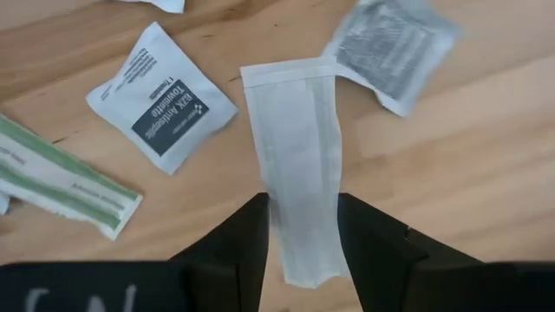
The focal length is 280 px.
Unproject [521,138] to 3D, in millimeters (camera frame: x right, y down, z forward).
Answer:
(129, -11, 148)

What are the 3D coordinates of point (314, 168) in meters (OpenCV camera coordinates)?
(0.013, 0.004, 0.104)

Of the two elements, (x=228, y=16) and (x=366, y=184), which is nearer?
(x=228, y=16)

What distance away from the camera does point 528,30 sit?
5.17 inches

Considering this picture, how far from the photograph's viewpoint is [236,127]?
143 mm

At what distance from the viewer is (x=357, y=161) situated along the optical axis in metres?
0.15

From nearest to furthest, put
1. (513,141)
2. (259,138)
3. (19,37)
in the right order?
(259,138), (19,37), (513,141)

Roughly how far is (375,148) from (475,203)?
2.78 inches

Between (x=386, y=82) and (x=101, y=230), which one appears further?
(x=101, y=230)

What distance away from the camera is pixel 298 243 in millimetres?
114

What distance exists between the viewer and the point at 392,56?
13.1 centimetres

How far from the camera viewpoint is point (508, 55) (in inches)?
5.29

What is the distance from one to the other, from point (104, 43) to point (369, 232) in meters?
0.14

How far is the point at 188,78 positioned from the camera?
0.13 meters

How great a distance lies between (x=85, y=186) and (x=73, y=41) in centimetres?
7.3

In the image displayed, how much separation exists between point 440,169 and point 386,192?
31 millimetres

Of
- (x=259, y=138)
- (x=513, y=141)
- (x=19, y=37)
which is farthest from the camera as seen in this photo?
(x=513, y=141)

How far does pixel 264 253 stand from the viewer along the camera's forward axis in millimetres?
93

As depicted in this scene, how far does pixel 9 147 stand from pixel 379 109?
0.608 ft

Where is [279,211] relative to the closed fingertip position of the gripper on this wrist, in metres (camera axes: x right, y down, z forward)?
(-0.010, 0.001, -0.001)

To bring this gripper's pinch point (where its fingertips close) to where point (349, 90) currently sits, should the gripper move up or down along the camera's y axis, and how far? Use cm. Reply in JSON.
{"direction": "up", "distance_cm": 5.3}

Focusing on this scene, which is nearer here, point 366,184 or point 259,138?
point 259,138

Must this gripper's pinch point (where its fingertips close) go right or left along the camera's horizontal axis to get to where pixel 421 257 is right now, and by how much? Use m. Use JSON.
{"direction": "right", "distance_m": 0.020}

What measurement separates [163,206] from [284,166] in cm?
8.8

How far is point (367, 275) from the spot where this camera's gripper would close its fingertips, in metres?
0.04

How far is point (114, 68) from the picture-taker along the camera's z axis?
133 millimetres

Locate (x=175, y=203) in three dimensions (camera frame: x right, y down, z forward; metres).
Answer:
(-0.058, 0.025, 0.155)
